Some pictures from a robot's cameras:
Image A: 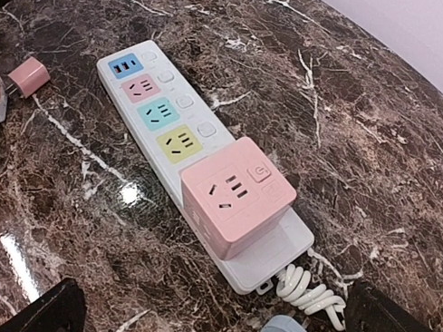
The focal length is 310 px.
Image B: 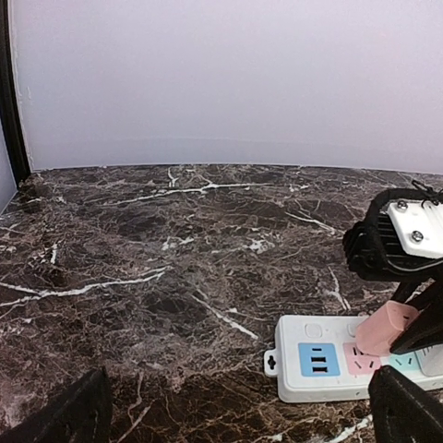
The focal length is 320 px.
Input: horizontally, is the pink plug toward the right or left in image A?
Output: left
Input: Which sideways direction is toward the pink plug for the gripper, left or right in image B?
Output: right
